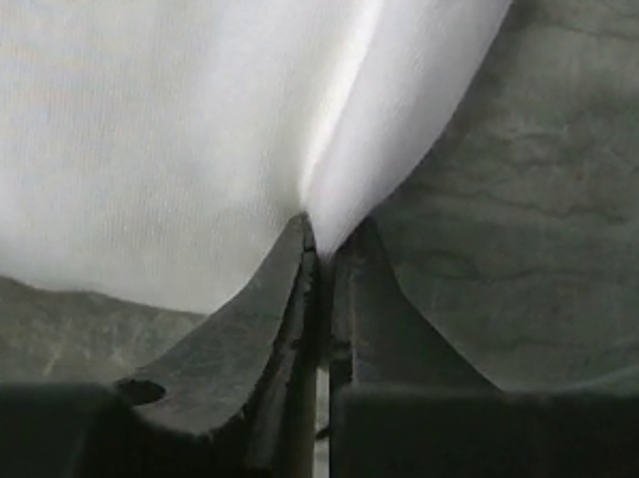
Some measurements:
farther from camera: pixel (601, 351) or pixel (473, 20)?
Pixel (601, 351).

Are the camera and pixel (372, 65) separated by more than 10 inches? Return a boolean.
False

Measure the straight-line distance from pixel (601, 351) to pixel (625, 107). (Unit: inches)
2 inches.

How much distance separates the camera from pixel (172, 131), in inches?
6 inches.

